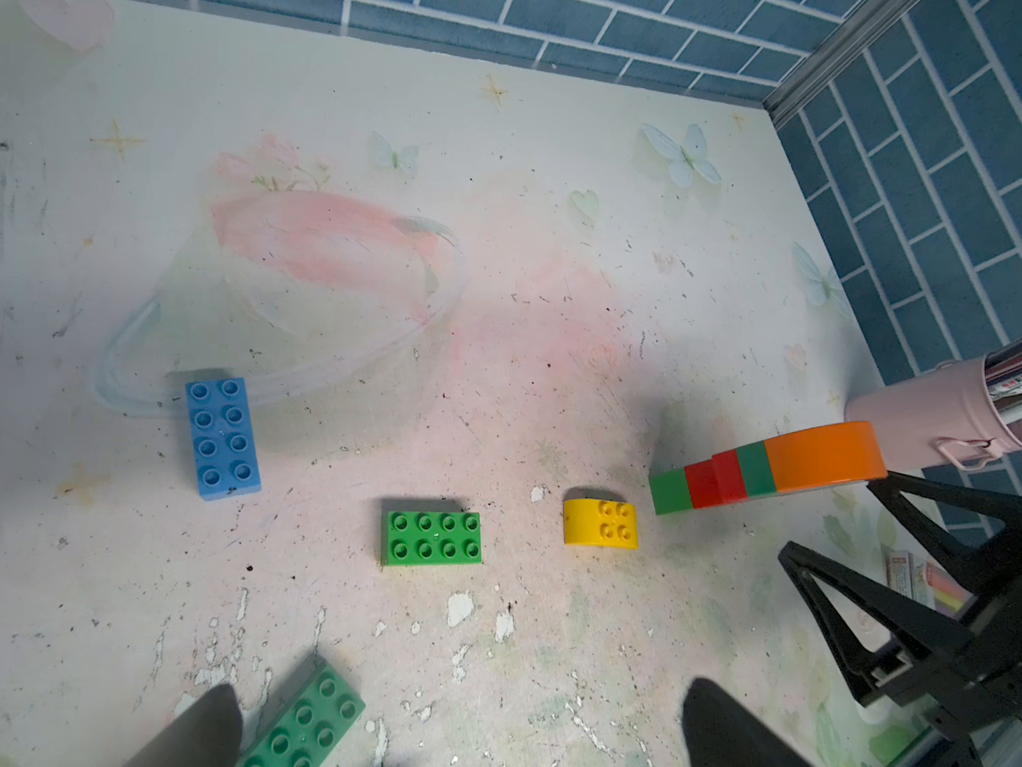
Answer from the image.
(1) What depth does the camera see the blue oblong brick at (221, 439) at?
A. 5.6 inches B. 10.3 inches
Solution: B
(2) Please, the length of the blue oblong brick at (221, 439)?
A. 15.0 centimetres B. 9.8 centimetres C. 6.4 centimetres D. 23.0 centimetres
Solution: C
